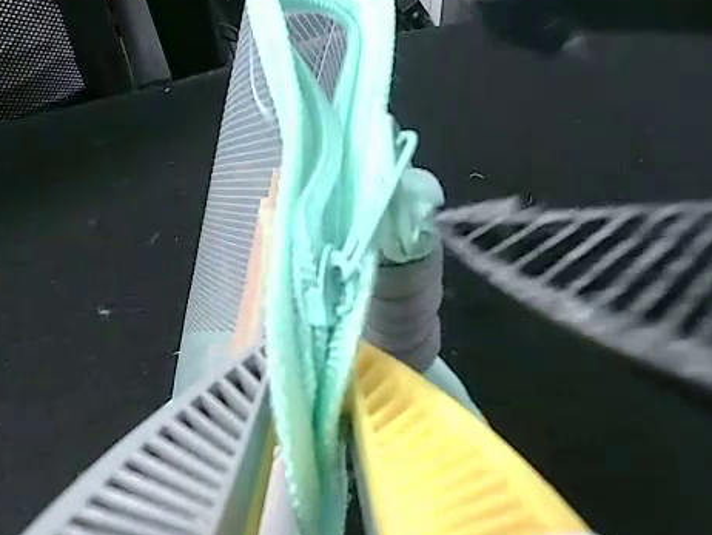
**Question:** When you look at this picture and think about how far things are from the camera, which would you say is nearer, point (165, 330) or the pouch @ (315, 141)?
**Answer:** the pouch @ (315, 141)

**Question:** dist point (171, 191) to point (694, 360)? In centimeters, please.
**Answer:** 40.7 centimeters

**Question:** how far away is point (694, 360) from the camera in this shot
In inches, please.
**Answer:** 2.9 inches

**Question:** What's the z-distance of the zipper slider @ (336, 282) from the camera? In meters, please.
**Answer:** 0.117 meters

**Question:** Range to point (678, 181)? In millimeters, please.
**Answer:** 379 millimeters

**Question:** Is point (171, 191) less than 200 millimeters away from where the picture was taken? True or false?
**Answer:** false

